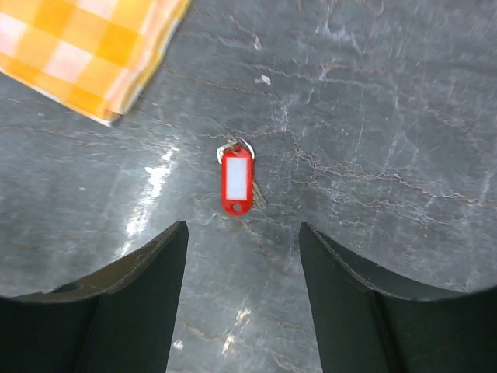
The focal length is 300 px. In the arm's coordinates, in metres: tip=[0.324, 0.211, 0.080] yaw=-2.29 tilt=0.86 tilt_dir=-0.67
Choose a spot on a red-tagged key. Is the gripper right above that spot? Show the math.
Red-tagged key: at (237, 180)
Going straight down, the gripper lands at: (249, 215)
Error right in the picture ≈ -0.009 m
Error up in the picture ≈ 0.025 m
Picture right, in the arm's axes = (cos(yaw), sin(yaw)) = (cos(-2.29), sin(-2.29)) = (-0.659, -0.752)
Picture up, in the arm's axes = (-sin(yaw), cos(yaw)) = (0.752, -0.659)
Move = error right · picture right + error up · picture up = -0.009 · (-0.659, -0.752) + 0.025 · (0.752, -0.659) = (0.025, -0.010) m
New position = tip + move = (0.324, 0.211) + (0.025, -0.010) = (0.349, 0.201) m
Length of the move = √(0.025² + (-0.010)²) = 0.027 m
Lined up (within 0.02 m)? 0.027 ≥ 0.02, so no
